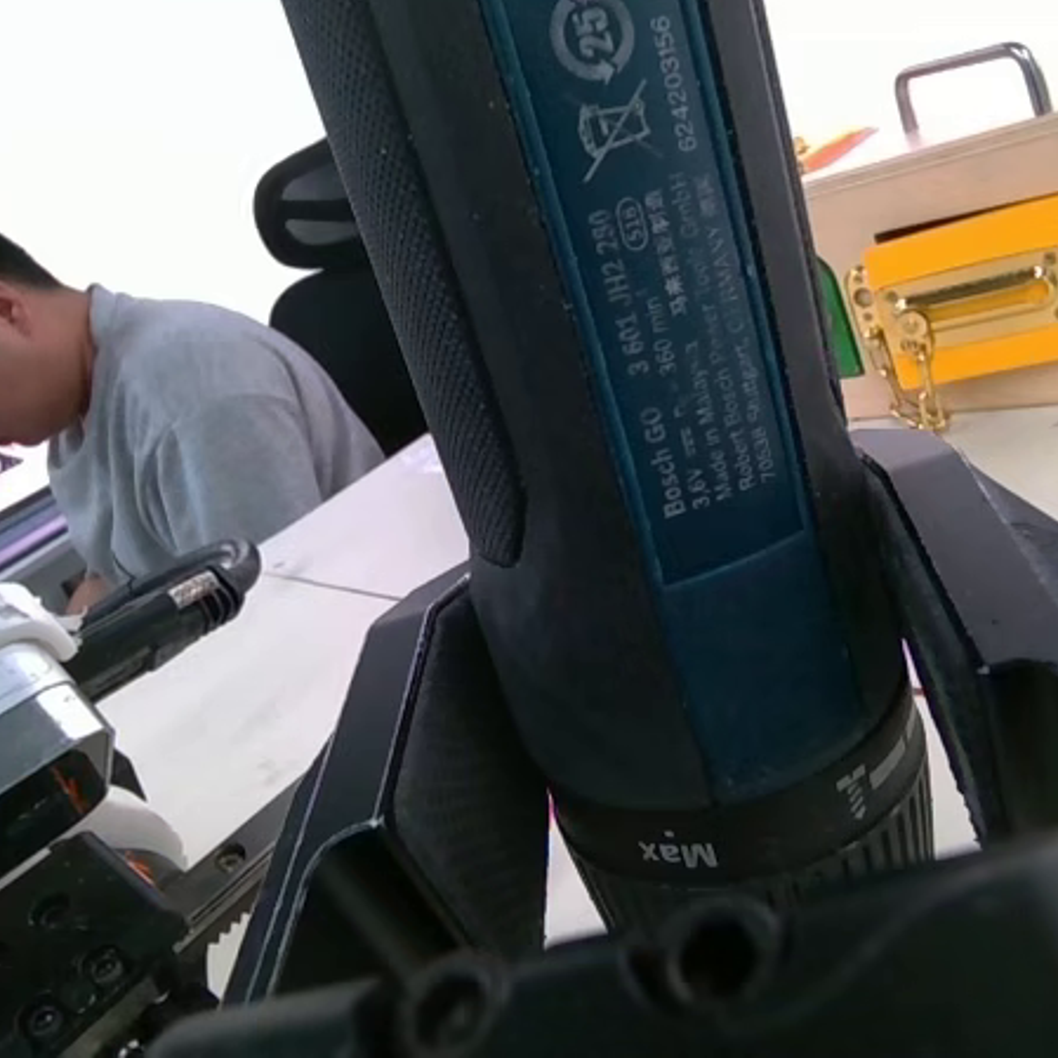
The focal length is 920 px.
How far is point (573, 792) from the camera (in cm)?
7.7
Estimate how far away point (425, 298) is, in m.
0.06
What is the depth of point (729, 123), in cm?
6.1
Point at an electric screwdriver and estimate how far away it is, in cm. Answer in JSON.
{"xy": [592, 255], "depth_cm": 6.0}
